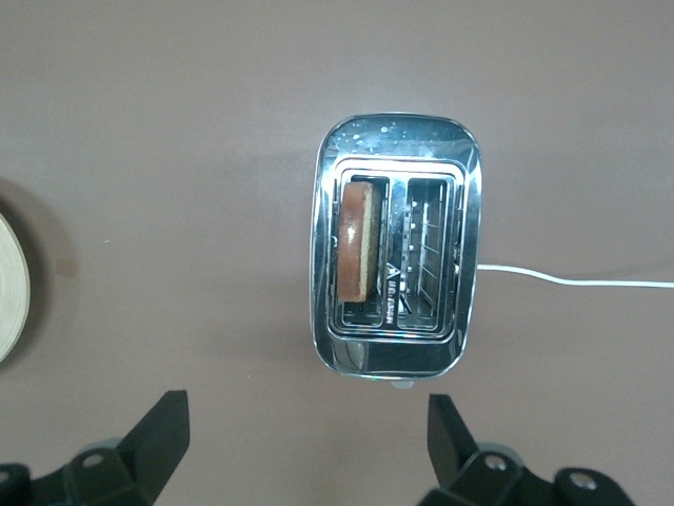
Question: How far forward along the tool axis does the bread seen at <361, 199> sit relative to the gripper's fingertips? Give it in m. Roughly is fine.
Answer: 0.18 metres

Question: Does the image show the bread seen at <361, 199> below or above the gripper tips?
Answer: above

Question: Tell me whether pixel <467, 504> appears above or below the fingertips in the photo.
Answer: below

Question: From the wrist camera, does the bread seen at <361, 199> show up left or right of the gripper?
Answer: right

